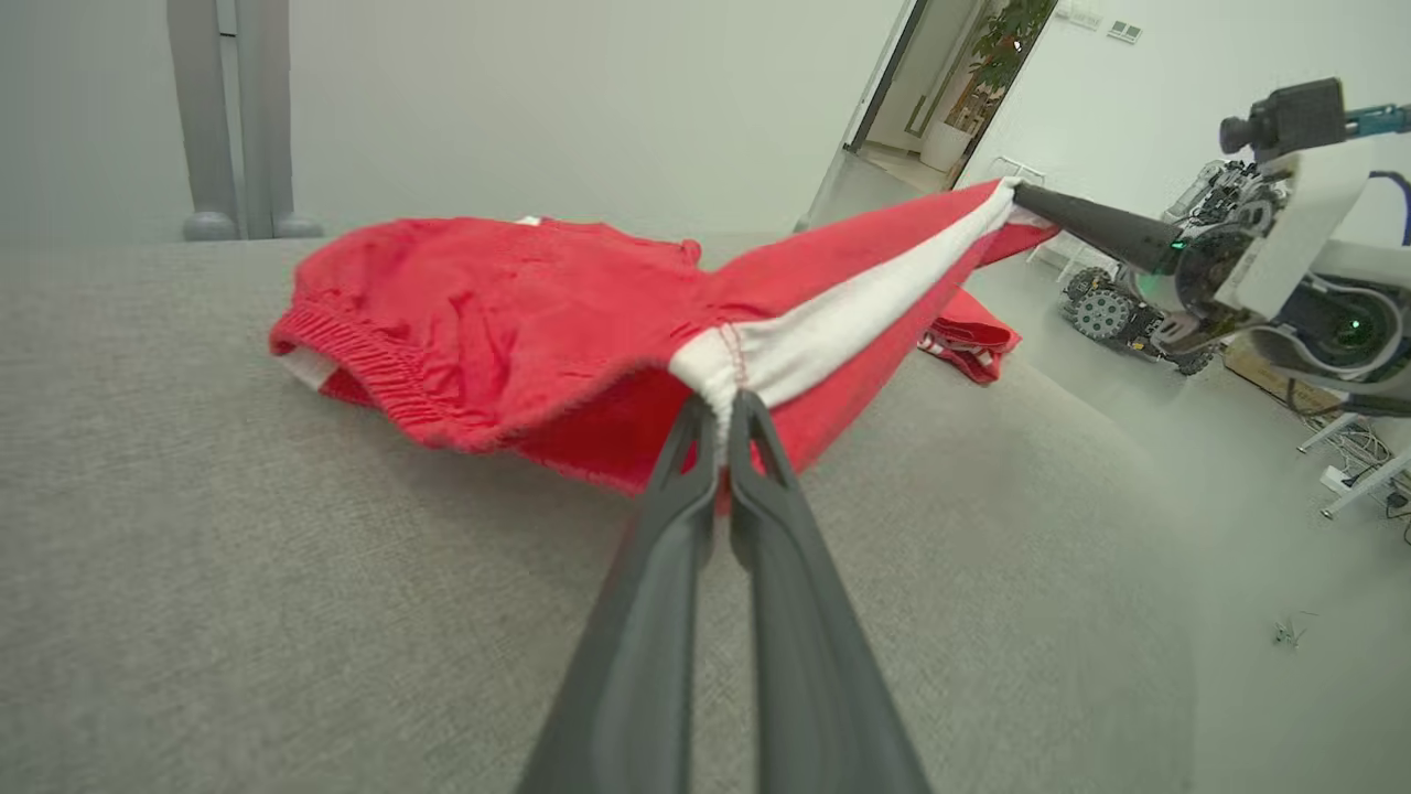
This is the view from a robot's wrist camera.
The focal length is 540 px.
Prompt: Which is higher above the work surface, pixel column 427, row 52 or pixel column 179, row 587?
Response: Pixel column 427, row 52 is higher.

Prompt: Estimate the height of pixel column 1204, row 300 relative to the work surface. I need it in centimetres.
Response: It's 13.6 cm up.

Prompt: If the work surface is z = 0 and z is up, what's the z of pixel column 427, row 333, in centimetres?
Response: Its height is 2.7 cm.

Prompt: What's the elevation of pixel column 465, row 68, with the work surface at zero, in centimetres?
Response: It's 2.4 cm up.

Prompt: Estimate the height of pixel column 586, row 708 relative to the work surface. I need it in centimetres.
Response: It's 9.9 cm up.

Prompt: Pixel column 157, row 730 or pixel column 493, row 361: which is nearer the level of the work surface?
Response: It's pixel column 157, row 730.

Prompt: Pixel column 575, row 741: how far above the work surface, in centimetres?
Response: It's 9.9 cm up.

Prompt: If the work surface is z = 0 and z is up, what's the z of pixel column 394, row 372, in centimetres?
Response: It's 2.5 cm up.

